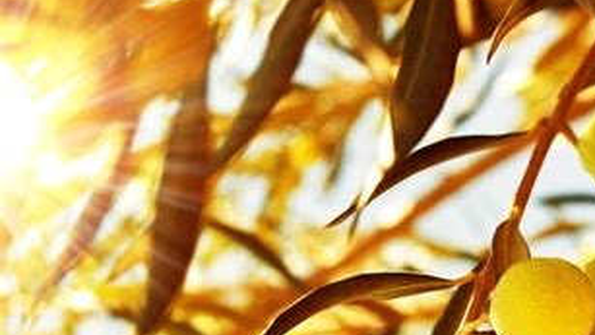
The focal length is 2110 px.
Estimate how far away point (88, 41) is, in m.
0.40
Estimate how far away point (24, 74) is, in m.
0.41
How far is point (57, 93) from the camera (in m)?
0.41
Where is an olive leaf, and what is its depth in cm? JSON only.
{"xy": [425, 57], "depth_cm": 40.1}
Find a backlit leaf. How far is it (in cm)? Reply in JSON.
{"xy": [179, 206], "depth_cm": 43.0}
